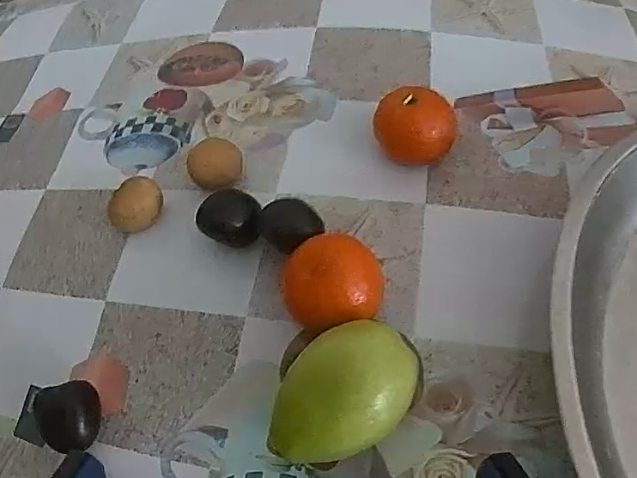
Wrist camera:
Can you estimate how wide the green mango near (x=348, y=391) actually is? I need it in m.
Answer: approx. 0.052 metres
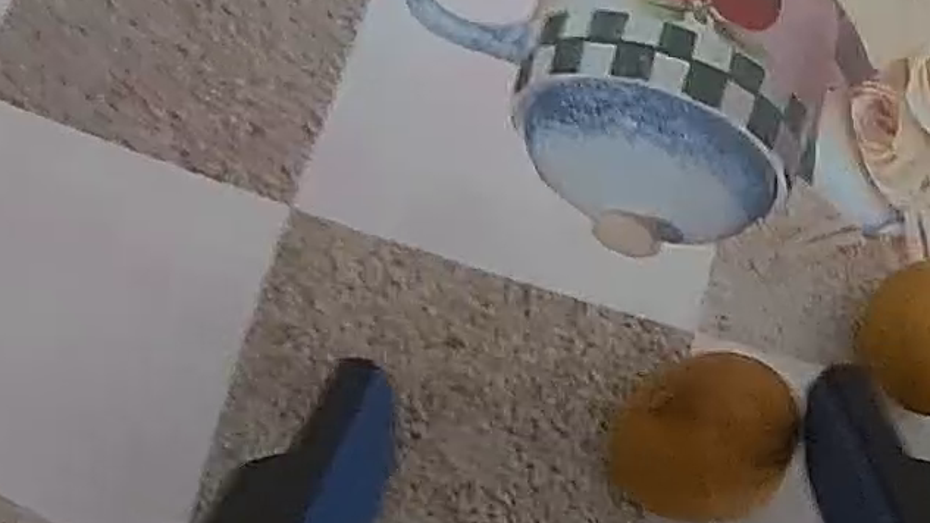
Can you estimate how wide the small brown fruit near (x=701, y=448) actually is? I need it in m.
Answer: approx. 0.025 metres
